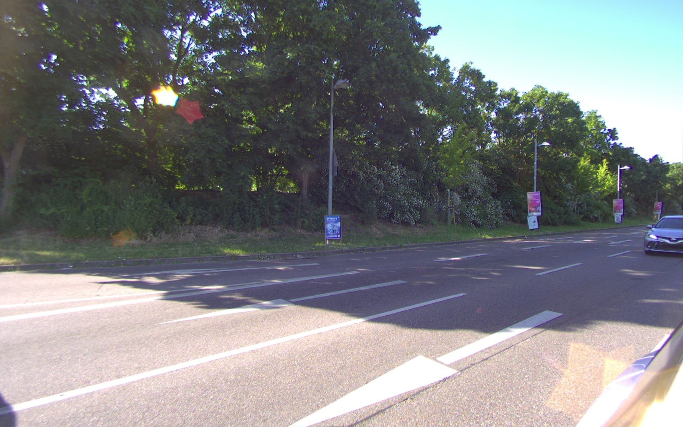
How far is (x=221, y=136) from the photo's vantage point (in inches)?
483

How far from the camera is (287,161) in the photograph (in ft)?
50.2

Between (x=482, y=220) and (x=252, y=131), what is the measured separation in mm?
17451

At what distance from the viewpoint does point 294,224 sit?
15757 millimetres

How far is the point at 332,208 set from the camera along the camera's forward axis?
1680cm

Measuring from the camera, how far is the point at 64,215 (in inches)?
446

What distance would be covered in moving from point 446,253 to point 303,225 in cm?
635

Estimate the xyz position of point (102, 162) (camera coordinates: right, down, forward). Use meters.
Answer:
(-9.45, -1.82, 14.26)

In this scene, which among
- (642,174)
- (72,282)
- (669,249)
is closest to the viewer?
(72,282)

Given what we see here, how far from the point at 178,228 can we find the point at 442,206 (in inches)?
699

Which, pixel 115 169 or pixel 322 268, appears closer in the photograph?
pixel 322 268

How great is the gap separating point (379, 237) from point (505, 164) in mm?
17811

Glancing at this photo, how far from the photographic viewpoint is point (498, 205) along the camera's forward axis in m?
29.2

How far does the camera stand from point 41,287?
671cm

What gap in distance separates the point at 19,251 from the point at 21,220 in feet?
7.54

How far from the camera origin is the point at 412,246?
14969 millimetres

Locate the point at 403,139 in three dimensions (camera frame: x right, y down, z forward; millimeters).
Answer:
(3173, -3222, 16852)

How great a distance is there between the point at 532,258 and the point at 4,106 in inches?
613

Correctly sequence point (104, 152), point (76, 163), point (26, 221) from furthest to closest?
1. point (104, 152)
2. point (76, 163)
3. point (26, 221)

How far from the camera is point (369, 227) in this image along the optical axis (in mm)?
18269

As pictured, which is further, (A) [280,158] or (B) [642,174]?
(B) [642,174]

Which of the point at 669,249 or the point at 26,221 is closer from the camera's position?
the point at 26,221

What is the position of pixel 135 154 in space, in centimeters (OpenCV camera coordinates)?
(-867, -226, 1519)
